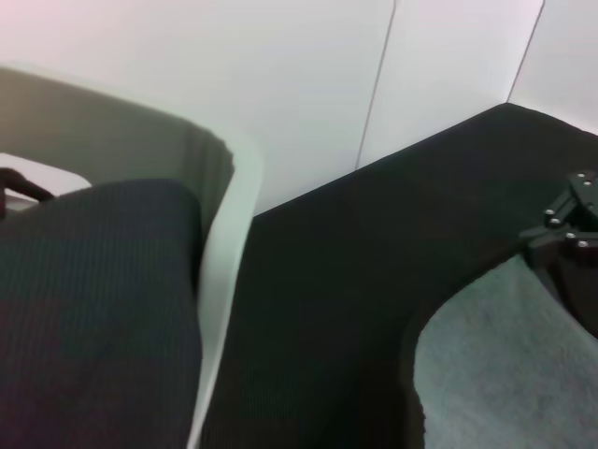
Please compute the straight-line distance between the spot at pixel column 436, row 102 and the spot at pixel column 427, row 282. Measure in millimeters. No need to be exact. 285
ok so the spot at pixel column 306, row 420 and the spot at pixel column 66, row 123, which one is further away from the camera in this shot spot at pixel column 306, row 420
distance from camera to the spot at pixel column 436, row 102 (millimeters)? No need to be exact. 665
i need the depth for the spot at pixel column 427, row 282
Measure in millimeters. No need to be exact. 462
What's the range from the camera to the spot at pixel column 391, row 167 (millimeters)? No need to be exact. 621
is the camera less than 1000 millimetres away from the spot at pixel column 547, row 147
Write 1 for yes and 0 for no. 1
